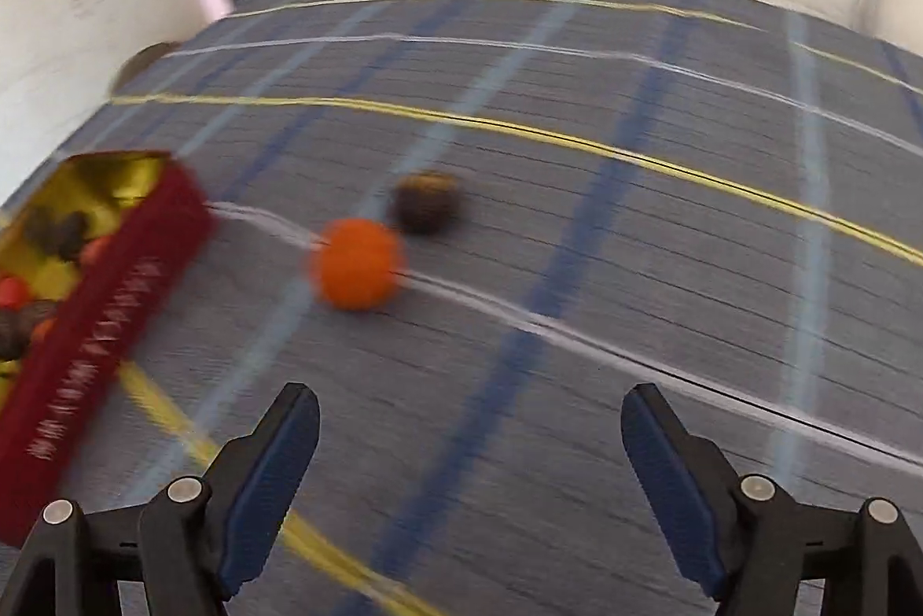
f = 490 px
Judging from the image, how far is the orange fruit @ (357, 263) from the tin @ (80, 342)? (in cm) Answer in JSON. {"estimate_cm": 14.4}
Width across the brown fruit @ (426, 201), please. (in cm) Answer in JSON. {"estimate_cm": 3.2}
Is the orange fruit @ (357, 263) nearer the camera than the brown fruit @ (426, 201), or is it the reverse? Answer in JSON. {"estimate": "orange fruit"}
